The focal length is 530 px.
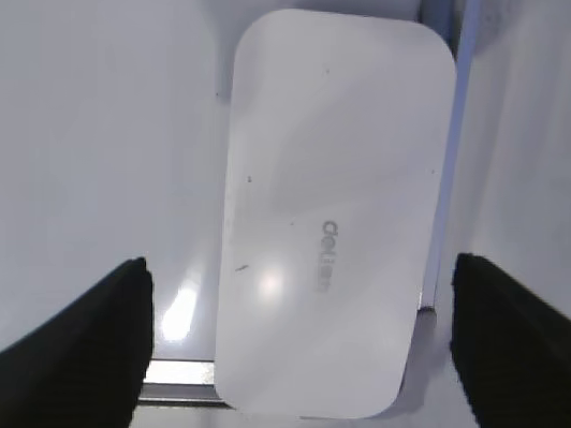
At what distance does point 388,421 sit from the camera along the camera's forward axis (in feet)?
0.778

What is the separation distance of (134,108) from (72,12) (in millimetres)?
35

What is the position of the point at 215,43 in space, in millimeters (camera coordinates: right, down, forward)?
(-23, -56, 172)

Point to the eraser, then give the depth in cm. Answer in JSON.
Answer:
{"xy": [330, 210], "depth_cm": 15.6}

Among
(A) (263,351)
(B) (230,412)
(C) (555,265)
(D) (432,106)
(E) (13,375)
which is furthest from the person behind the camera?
(B) (230,412)

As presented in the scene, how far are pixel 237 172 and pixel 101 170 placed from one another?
6.2 cm

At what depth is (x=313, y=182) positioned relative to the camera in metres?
0.154

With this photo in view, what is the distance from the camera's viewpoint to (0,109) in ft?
0.595

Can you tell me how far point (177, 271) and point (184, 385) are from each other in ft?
0.153

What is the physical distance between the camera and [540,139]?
0.188 meters

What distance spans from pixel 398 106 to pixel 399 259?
0.152 ft

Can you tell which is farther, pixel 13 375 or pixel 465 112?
pixel 465 112

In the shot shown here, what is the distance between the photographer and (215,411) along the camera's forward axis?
0.771 ft

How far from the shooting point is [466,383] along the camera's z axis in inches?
4.51

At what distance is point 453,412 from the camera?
235 millimetres

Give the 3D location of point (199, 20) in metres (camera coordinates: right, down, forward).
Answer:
(-0.028, -0.063, 0.169)

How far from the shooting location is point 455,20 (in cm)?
16.2

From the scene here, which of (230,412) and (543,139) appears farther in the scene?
(230,412)
